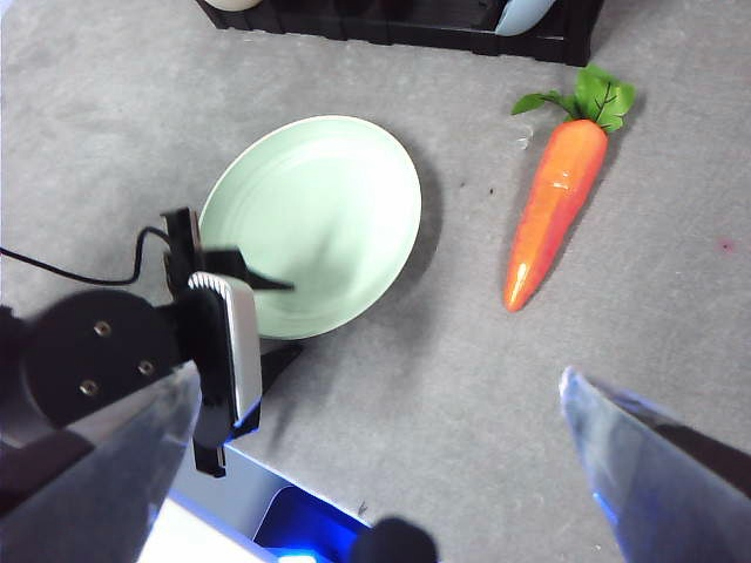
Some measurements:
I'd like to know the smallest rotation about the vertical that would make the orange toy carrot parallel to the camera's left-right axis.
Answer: 60°
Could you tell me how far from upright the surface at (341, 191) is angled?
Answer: 87°
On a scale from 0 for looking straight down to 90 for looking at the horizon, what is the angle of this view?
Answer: 29°
